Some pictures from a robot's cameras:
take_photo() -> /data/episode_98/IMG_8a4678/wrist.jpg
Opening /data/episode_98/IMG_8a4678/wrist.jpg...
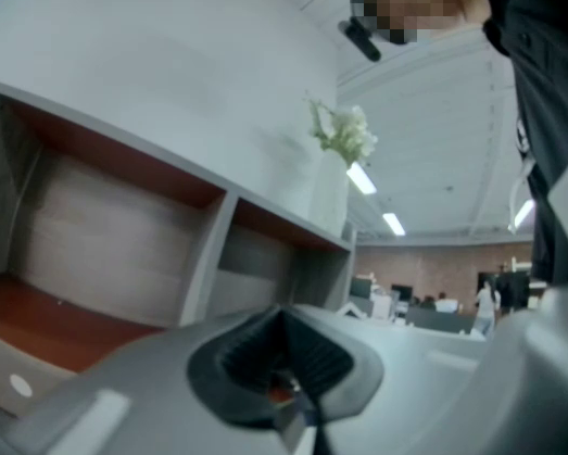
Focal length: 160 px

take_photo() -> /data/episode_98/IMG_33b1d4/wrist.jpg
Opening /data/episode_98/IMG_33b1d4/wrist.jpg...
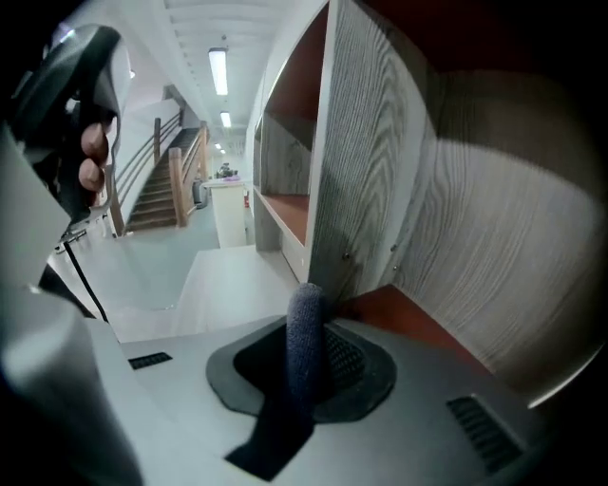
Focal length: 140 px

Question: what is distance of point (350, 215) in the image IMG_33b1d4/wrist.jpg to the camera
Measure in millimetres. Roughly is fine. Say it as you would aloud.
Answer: ninety-five millimetres

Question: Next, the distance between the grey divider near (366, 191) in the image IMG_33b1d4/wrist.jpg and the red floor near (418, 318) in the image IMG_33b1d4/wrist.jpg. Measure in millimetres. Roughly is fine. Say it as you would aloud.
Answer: one hundred fifty millimetres

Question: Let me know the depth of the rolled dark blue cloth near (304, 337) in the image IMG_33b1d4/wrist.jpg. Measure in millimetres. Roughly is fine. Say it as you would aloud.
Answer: seventy-eight millimetres

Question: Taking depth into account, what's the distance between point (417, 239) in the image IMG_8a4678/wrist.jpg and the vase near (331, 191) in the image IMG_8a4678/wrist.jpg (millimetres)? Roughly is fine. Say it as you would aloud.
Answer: five thousand millimetres

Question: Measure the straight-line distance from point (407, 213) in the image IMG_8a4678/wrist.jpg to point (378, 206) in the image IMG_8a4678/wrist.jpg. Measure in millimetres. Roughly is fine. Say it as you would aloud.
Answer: eight hundred fifty-seven millimetres

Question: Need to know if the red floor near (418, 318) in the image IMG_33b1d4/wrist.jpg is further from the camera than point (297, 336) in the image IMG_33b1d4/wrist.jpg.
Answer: yes

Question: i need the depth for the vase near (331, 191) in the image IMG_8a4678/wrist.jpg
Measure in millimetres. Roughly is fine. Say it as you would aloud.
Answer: three hundred two millimetres

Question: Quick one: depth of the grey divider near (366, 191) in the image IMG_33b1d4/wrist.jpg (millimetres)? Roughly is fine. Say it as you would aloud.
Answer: ninety-one millimetres

